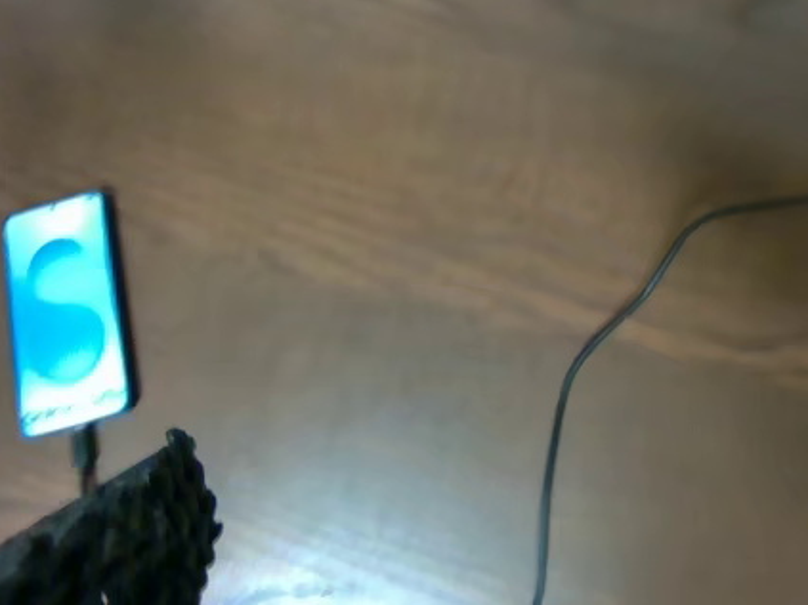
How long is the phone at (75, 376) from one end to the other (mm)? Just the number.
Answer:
156
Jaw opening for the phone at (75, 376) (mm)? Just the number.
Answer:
79
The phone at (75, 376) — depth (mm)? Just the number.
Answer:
403
